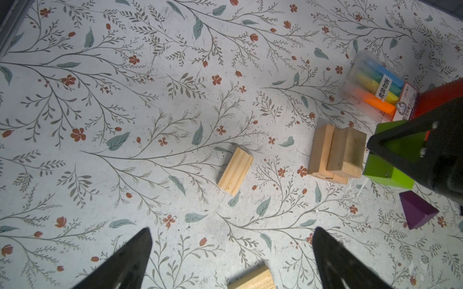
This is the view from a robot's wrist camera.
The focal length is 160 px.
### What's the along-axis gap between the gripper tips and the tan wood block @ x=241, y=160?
5.6 in

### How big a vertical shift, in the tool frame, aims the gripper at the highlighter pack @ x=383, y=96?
1.1 in up

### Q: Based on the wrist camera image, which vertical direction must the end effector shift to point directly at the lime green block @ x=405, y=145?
Up

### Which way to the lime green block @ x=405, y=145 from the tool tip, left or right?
Right

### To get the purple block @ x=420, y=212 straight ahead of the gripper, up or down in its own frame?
Down

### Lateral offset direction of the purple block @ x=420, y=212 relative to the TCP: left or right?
Right

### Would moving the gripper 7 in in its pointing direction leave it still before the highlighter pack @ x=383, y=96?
Yes

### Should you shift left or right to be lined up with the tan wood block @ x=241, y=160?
Right

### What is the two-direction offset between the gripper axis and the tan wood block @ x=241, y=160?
0.7 in right and 1.5 in down

